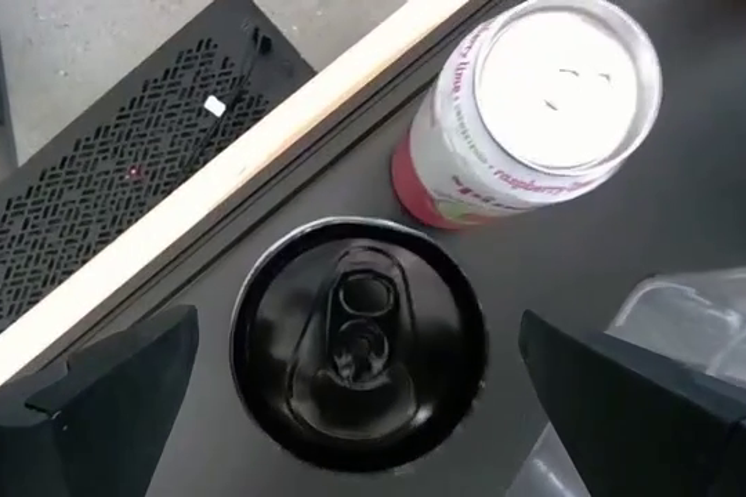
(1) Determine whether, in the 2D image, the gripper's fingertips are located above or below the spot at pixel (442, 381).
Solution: The gripper's fingertips appear above the spot at pixel (442, 381) in the 2D image.
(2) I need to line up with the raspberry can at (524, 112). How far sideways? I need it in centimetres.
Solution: Roughly 5.0 cm right.
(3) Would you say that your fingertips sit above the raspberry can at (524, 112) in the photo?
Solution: No.
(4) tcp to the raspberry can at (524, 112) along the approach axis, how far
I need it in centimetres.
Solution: Approx. 4.1 cm.
